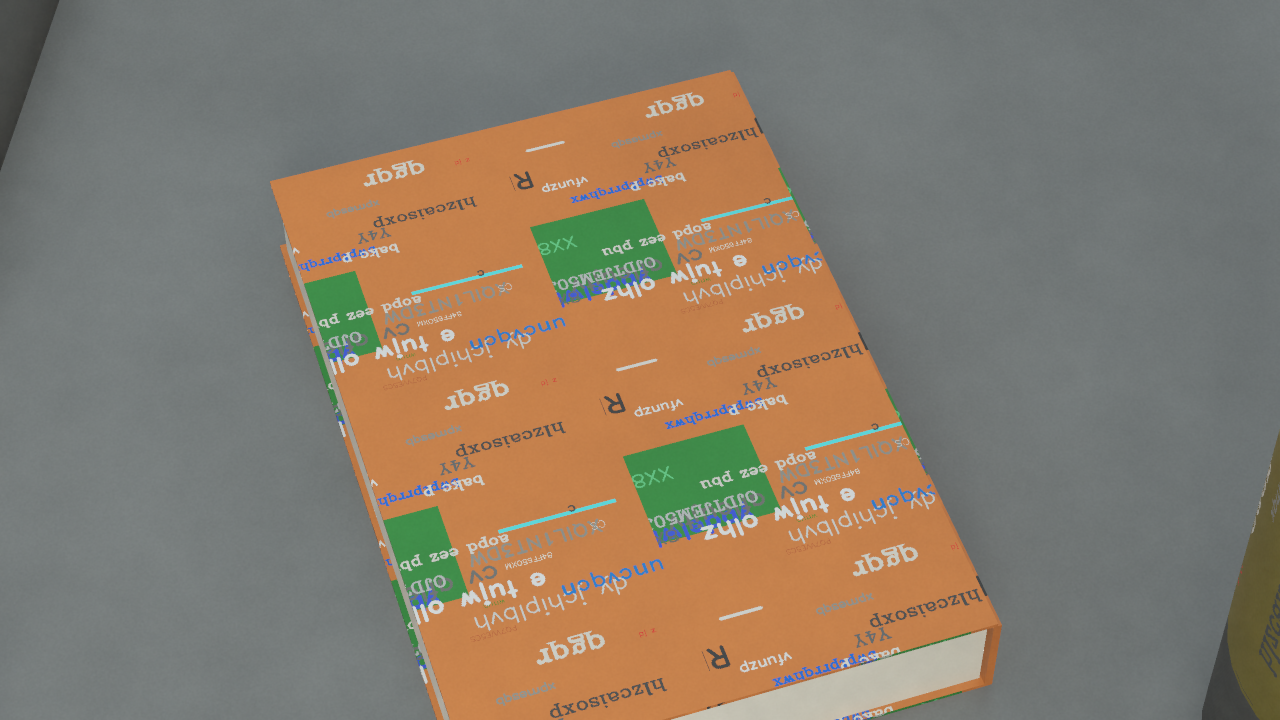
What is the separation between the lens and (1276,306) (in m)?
0.750

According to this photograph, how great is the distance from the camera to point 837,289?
0.722 meters

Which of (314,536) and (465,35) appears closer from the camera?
(314,536)

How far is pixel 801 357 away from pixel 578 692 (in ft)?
0.359

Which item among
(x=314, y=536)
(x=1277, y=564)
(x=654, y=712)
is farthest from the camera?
(x=314, y=536)

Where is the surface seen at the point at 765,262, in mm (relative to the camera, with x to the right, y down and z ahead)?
(32, -24, 726)

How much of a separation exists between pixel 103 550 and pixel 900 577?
19.4cm

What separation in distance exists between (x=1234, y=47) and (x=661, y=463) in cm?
23.1

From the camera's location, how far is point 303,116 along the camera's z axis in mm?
794

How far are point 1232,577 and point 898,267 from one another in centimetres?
12.4

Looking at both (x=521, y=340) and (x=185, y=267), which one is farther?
(x=185, y=267)

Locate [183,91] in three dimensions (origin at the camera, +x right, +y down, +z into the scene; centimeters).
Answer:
(-12.6, -7.4, 80.0)

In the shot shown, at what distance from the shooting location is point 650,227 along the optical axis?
0.734 metres

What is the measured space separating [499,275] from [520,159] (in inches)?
1.55

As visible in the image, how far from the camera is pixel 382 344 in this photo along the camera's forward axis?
710 mm

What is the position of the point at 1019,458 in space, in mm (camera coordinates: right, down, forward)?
(94, 25, 720)

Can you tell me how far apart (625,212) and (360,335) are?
0.076 metres

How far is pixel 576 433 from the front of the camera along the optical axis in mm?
693

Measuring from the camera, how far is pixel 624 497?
0.681 m

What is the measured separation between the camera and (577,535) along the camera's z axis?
2.213ft

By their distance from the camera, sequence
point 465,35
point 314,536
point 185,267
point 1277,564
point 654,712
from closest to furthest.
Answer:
point 1277,564 → point 654,712 → point 314,536 → point 185,267 → point 465,35

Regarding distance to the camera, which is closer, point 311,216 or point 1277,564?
point 1277,564

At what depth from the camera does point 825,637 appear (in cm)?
65.7
